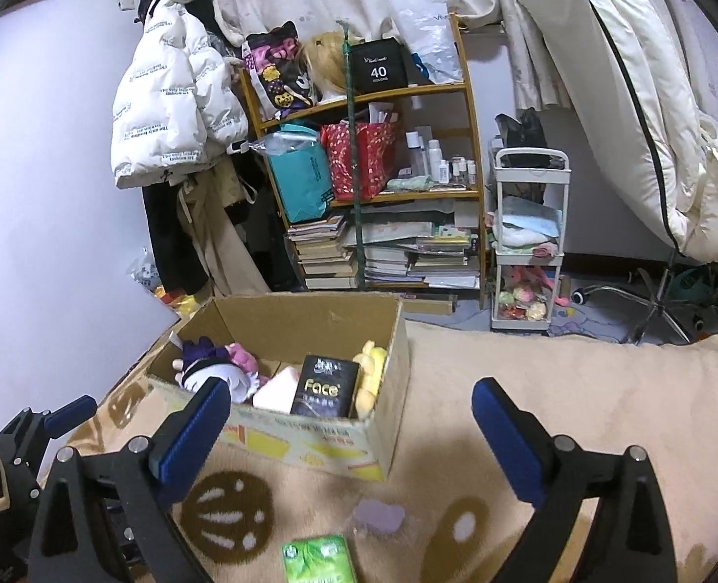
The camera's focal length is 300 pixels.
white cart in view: YES
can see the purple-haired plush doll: YES
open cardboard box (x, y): (304, 440)
